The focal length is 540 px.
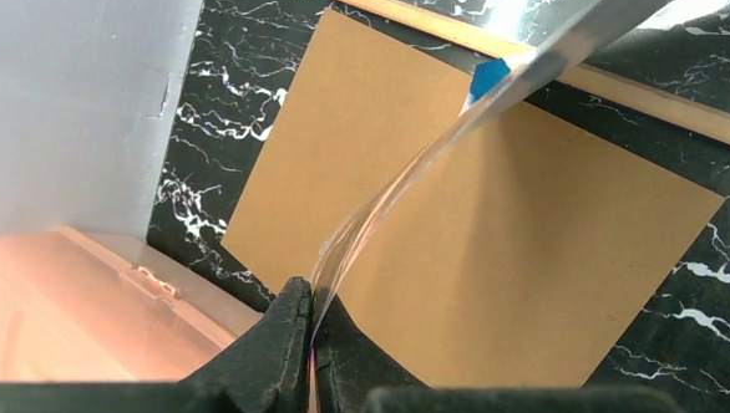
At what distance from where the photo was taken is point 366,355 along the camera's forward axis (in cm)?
9.1

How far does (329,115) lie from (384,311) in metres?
0.212

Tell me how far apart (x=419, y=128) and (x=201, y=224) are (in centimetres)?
32.4

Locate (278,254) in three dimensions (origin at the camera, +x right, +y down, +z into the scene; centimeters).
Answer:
(-9.9, 5.5, 60.5)

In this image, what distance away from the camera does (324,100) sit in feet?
1.897

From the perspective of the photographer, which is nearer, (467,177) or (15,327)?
(467,177)

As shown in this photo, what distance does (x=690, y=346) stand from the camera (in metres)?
0.399

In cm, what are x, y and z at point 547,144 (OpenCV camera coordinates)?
(14.7, -5.0, 45.3)

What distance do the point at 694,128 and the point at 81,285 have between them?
0.561m

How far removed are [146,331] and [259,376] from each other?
458mm

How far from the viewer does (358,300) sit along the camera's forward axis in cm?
54.7

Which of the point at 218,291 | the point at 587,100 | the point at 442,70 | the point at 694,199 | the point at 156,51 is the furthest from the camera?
the point at 156,51

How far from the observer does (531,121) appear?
1.511ft

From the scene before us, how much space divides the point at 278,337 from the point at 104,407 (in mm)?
67

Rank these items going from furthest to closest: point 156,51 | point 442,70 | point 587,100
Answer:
point 156,51, point 442,70, point 587,100

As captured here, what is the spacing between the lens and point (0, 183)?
1.925 feet

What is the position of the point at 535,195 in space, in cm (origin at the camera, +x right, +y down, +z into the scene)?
(13.9, -0.8, 45.7)

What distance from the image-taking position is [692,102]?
15.91 inches

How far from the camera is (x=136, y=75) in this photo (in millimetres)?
680

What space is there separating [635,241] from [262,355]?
39.3 cm

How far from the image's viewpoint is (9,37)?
54.8 cm

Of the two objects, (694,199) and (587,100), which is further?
(587,100)

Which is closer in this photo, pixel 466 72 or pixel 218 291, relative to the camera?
pixel 466 72
